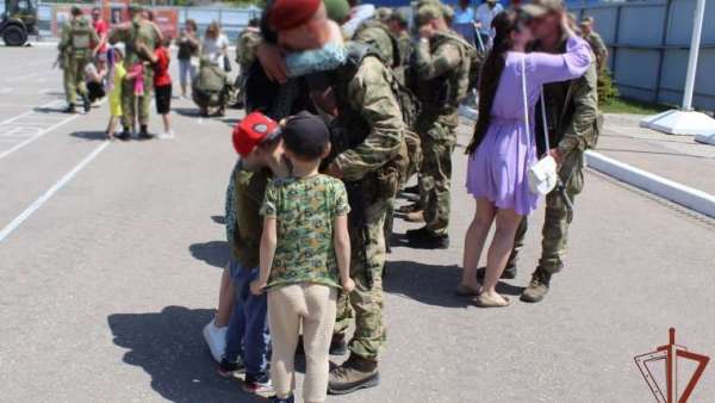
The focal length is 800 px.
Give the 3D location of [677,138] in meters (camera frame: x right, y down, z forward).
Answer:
(5.00, -0.98, 12.48)

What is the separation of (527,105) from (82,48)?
1135cm

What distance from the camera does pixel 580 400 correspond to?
389 cm

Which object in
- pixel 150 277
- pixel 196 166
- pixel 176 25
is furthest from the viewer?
pixel 176 25

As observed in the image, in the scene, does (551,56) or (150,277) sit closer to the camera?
(551,56)

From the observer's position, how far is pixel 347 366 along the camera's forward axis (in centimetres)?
389

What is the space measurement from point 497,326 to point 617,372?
82cm

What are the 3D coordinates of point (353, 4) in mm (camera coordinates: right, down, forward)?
(-26, -1218, 4934)

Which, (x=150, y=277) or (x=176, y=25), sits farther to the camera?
(x=176, y=25)

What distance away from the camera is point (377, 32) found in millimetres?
5172

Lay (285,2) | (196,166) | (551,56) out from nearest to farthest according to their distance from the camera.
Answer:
(285,2)
(551,56)
(196,166)

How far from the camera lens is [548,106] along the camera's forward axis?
16.4 feet

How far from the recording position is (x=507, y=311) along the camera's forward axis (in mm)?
5070

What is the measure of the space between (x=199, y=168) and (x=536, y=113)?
5.57 meters

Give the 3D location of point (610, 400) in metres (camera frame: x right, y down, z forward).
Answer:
(1.24, 0.97, 3.90)

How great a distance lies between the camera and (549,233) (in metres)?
5.24

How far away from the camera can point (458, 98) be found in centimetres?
630

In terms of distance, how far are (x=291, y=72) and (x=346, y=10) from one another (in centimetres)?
52

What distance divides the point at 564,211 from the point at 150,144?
7.47 meters

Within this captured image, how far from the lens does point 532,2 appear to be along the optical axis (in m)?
4.53

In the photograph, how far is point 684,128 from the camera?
12.8 meters

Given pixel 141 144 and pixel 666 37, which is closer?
pixel 141 144

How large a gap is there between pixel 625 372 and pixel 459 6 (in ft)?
36.7
